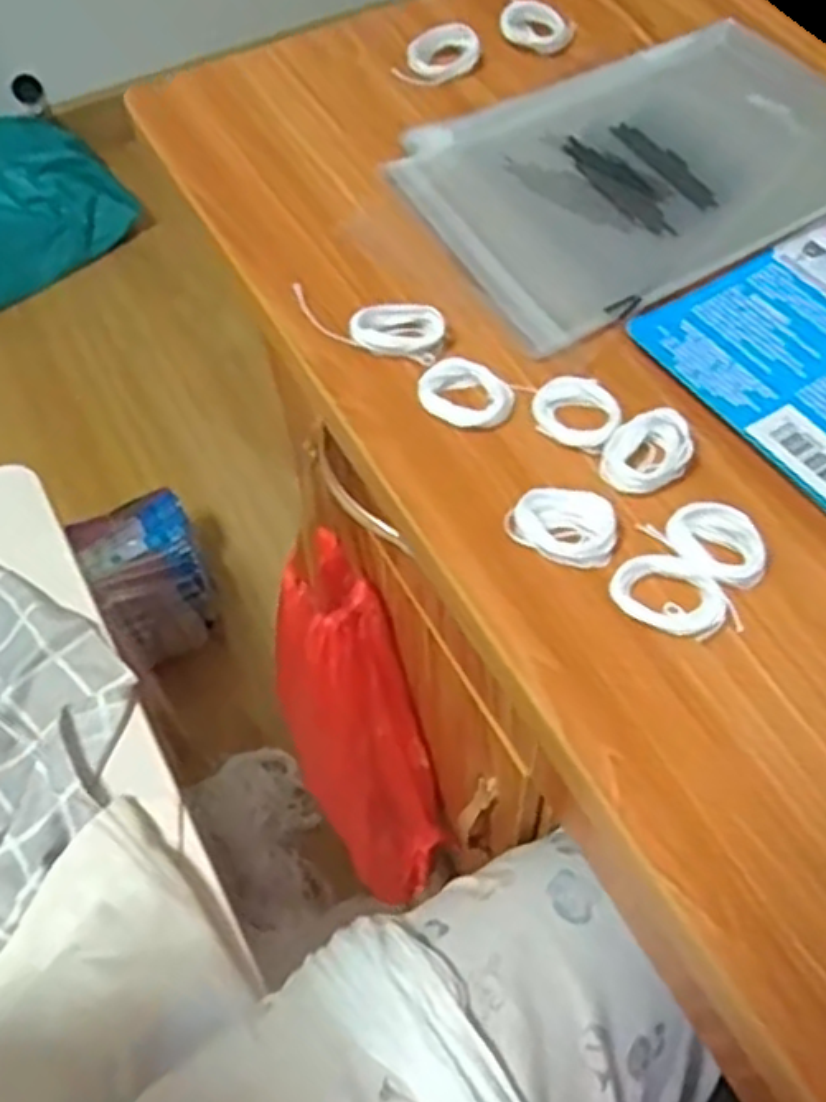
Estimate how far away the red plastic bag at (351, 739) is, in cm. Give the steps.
Opposite edges: (297, 547), (403, 906)
Real span: about 25.4 cm
Apparent span = sqrt((403 - 297)^2 + (906 - 547)^2) = 374 px
Focal length: about 990 px
Distance from the camera = focal length * real span / apparent span = 990 * 25.4 / 374 = 67.2 cm
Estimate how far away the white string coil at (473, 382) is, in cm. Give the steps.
Opposite edges: (417, 393), (515, 394)
Real span: about 3.6 cm
Apparent span = sqrt((515 - 417)^2 + (394 - 393)^2) = 98 px
Distance from the camera = focal length * real span / apparent span = 990 * 3.6 / 98 = 36.4 cm
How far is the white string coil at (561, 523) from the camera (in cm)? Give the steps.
Opposite edges: (505, 528), (618, 528)
Real span: about 3.7 cm
Apparent span = 618 - 505 = 113 px
Distance from the camera = focal length * real span / apparent span = 990 * 3.7 / 113 = 32.4 cm
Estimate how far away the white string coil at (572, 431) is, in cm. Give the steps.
Opposite edges: (531, 412), (622, 412)
Real span: about 3.3 cm
Apparent span = 622 - 531 = 91 px
Distance from the camera = focal length * real span / apparent span = 990 * 3.3 / 91 = 35.9 cm
